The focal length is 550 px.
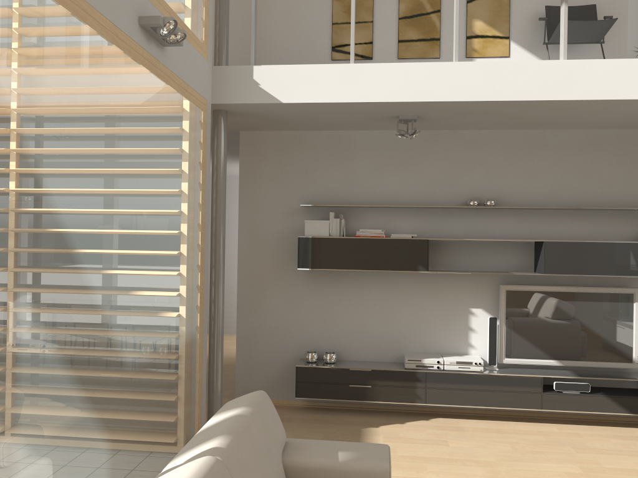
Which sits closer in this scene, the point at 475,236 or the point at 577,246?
the point at 577,246

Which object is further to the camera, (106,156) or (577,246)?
(577,246)

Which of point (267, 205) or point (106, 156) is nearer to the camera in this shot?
point (106, 156)

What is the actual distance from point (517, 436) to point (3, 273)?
416 centimetres

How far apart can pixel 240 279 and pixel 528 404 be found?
291cm

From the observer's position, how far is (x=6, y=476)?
2.04 m

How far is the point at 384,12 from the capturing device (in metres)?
5.35

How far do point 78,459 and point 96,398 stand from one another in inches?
11.1

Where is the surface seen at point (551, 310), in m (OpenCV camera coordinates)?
(2.14, 0.66, 5.08)

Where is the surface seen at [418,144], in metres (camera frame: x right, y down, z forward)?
(0.95, -0.91, 5.31)

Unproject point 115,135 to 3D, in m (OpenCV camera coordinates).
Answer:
(-1.04, -0.53, 2.83)

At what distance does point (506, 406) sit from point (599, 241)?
166 centimetres

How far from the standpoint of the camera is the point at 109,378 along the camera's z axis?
2.81m

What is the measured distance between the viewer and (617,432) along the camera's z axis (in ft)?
15.7

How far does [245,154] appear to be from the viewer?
5.49 metres

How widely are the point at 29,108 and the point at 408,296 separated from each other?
12.8ft

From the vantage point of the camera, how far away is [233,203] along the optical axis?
9.39 m

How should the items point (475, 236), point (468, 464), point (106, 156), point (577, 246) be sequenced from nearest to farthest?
point (106, 156)
point (468, 464)
point (577, 246)
point (475, 236)

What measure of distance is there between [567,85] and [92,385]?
12.3 feet

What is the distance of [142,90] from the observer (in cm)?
315

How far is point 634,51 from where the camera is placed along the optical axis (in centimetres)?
614

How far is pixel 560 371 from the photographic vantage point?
5.04 m

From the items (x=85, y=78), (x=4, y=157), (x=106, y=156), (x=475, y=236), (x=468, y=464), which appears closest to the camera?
(x=4, y=157)
